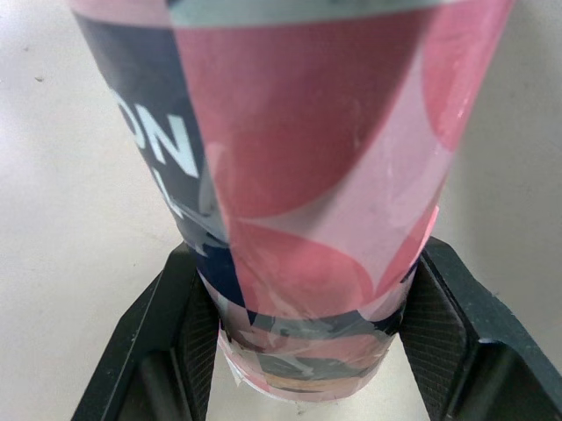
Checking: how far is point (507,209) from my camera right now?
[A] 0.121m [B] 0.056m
[A]
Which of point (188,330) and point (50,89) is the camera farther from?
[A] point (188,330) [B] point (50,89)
[B]
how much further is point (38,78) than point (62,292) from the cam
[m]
0.025m.
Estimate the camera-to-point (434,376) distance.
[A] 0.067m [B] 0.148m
[A]
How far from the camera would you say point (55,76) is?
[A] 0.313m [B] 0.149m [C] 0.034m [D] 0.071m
[B]
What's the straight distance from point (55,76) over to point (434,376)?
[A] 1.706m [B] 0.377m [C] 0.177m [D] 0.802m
[C]
